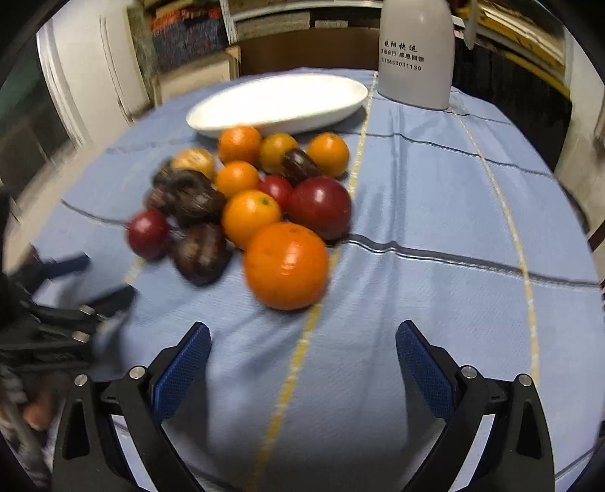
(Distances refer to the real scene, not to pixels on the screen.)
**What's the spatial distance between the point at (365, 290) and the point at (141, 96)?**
171.8 centimetres

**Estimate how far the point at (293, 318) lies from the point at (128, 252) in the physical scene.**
16.7 centimetres

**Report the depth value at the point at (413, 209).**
16.2 centimetres

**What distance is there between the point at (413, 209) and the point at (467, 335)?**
10.1 centimetres

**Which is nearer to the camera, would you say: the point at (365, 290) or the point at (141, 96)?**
the point at (365, 290)

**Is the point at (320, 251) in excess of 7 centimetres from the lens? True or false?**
true

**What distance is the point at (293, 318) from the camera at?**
12.4 centimetres

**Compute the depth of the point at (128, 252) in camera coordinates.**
17.0 centimetres

